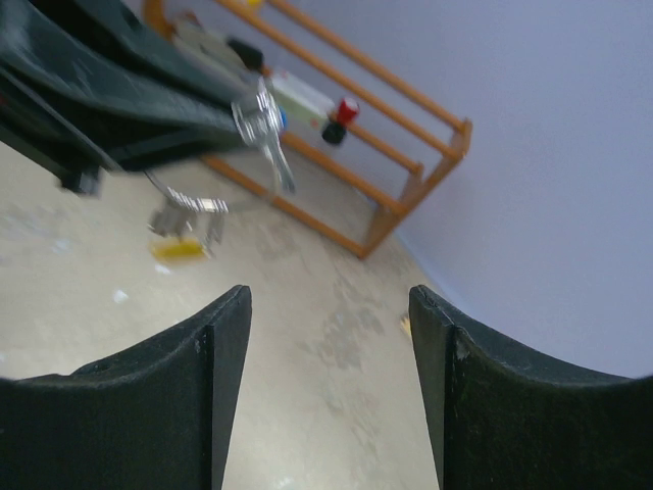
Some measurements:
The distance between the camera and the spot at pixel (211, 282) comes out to 62 centimetres.
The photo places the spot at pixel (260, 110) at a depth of 21 centimetres.
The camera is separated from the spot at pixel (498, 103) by 67 centimetres.
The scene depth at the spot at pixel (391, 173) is 74 centimetres.
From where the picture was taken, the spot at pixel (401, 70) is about 77 centimetres away.
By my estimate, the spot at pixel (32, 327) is 48 centimetres from the camera.
